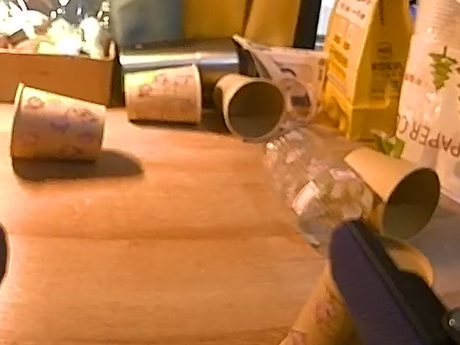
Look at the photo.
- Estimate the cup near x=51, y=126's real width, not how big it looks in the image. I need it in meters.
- 0.082 m
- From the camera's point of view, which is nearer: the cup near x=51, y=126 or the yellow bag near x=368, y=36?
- the cup
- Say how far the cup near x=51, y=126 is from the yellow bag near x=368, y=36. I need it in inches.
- 14.5 in
